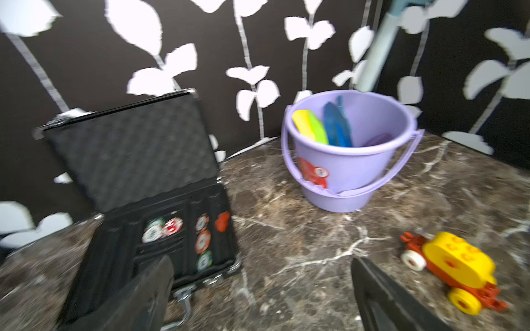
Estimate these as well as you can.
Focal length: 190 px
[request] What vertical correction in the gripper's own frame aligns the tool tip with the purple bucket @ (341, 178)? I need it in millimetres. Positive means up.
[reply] -80
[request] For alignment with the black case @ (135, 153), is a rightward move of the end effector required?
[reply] No
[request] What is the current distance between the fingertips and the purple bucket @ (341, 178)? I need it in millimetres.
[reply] 260
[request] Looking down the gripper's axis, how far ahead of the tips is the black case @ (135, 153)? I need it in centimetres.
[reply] 30.6
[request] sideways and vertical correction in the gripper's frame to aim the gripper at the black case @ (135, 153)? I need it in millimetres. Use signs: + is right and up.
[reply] [-272, -82]
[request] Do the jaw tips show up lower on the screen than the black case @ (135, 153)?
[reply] Yes
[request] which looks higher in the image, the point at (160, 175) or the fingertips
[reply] The point at (160, 175)
